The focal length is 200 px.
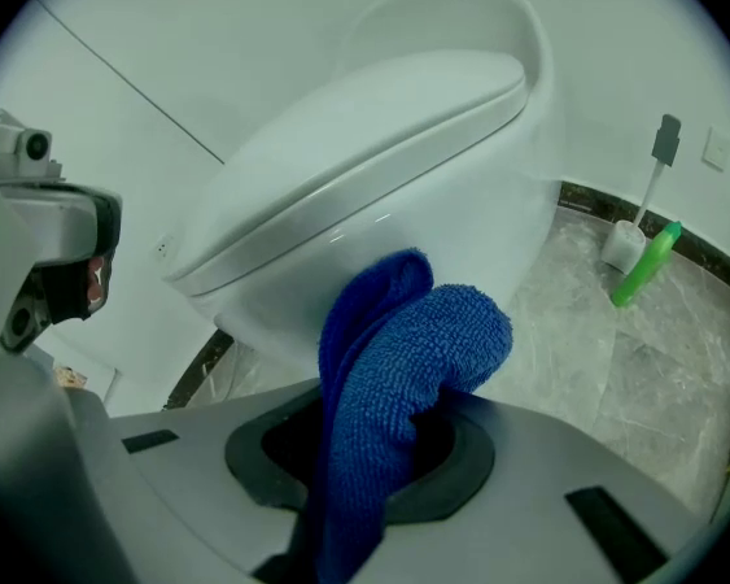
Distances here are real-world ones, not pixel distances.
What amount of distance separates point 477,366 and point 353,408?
0.159 ft

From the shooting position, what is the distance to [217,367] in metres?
0.698

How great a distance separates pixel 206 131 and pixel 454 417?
0.858 m

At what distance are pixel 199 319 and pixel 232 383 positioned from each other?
0.272 meters

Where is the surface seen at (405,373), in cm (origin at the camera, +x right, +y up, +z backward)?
(1.4, -2.7, -6.3)

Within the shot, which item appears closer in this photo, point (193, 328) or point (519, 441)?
point (519, 441)

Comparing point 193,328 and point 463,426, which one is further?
point 193,328

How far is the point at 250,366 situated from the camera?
632 mm

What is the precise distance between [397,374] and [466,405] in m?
0.030

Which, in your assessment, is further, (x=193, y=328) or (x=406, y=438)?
(x=193, y=328)

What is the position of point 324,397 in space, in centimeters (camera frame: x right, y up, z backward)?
(-1.6, -4.4, -7.4)

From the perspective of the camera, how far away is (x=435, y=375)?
6.3 centimetres

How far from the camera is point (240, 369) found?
0.645 meters

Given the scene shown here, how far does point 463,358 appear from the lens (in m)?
0.065

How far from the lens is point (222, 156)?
486 millimetres

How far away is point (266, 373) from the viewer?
0.588 m

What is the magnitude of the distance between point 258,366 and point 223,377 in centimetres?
21.8

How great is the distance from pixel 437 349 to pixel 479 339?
18 mm

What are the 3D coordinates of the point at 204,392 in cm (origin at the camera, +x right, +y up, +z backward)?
(-69.2, -44.1, -65.5)

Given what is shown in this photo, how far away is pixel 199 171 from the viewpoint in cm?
45.6

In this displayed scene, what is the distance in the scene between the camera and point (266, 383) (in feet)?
1.855
